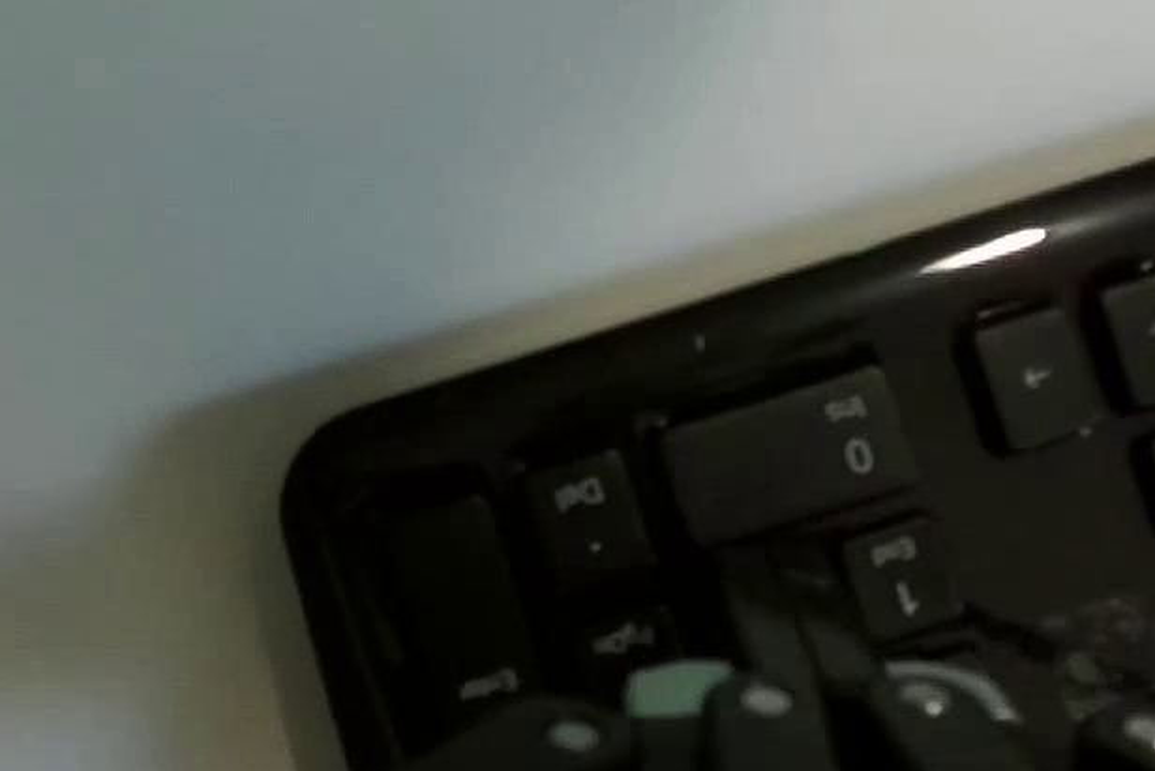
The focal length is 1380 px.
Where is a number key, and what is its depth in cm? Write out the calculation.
Pixel: (788, 458)
Opposite edges: (676, 495), (903, 422)
Size in pixels = √((903 - 676)² + (495 - 422)²) = 238 px
Physical size ≈ 3.2 cm
Depth = focal length × physical size / size in pixels = 1380 × 3.2 / 238 = 18.6 cm
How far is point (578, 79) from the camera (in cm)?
19.6
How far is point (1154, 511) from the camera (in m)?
0.188
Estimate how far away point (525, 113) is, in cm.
19.6
